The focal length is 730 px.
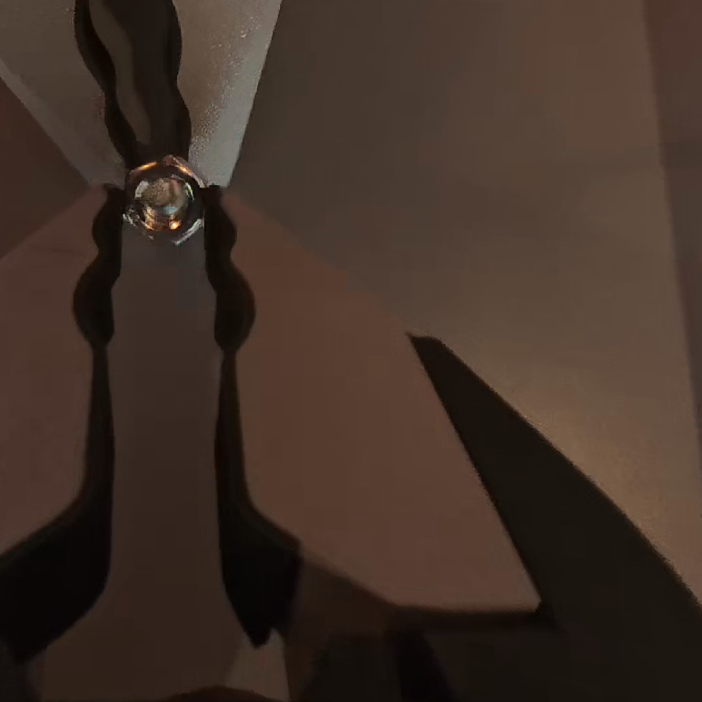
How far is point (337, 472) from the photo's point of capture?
8.1cm

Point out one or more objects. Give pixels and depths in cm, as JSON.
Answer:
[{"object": "nut", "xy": [162, 208], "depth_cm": 14.3}]

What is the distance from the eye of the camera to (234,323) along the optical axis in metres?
0.105

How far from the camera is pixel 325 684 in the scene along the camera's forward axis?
0.206 ft

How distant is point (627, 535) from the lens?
3.24 inches

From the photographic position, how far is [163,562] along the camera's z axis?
0.196 metres

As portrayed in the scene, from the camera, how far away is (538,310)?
0.673 feet

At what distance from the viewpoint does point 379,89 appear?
196 mm

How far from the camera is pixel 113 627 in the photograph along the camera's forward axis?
19.5 centimetres
